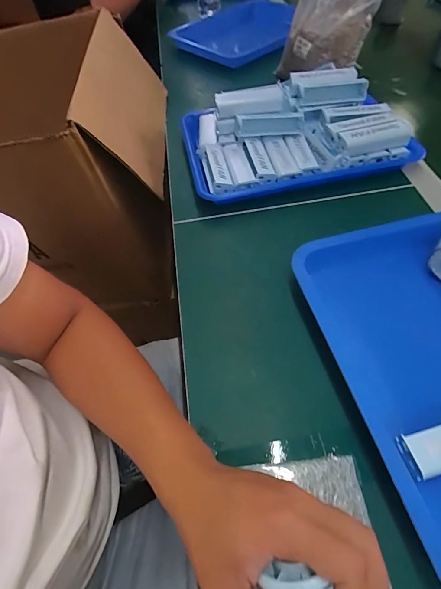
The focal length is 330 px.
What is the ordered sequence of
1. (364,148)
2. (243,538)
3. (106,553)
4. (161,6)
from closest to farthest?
(243,538) < (106,553) < (364,148) < (161,6)

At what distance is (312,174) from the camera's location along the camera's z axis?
0.470m

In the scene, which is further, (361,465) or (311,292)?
(311,292)

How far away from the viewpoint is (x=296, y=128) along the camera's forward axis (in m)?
0.510

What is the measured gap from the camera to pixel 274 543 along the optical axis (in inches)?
7.51

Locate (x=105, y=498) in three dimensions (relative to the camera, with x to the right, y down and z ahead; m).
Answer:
(-0.120, 0.214, 0.346)

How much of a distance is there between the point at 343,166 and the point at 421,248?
0.177 meters

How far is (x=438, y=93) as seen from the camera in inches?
29.11

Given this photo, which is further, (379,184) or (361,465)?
(379,184)

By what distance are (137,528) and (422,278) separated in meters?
0.429

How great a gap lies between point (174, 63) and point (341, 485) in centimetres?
94.2

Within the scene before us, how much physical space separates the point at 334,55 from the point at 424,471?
66.5 centimetres

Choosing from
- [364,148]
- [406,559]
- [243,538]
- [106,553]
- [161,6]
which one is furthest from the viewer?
[161,6]

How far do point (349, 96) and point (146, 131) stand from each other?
329 millimetres

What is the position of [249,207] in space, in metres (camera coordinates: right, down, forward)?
(0.041, -0.123, 0.468)

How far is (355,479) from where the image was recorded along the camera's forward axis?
272 millimetres

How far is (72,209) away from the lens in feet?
1.710

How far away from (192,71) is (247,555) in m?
0.935

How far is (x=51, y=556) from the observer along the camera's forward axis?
0.266 m

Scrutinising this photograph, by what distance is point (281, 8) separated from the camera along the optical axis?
84.6 centimetres

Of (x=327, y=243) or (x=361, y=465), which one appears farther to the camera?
(x=327, y=243)

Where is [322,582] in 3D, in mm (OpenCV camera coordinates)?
(56, 159, 182)

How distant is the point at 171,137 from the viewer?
0.591 m
